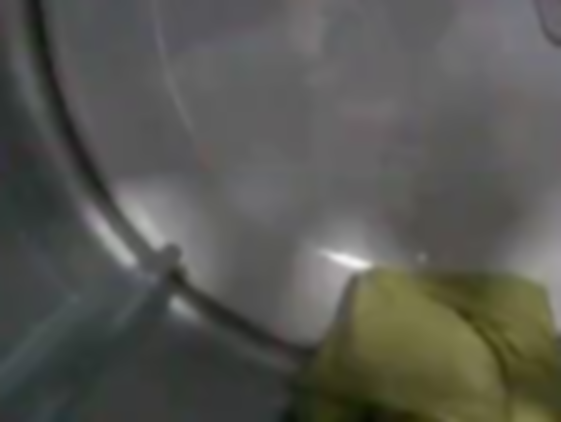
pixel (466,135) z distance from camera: 39.5 cm
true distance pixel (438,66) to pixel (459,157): 6.1 cm
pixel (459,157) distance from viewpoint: 40.0 cm
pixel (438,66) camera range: 38.3 cm
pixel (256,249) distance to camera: 42.6 cm
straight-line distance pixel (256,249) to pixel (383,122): 12.1 cm
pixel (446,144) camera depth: 39.9 cm
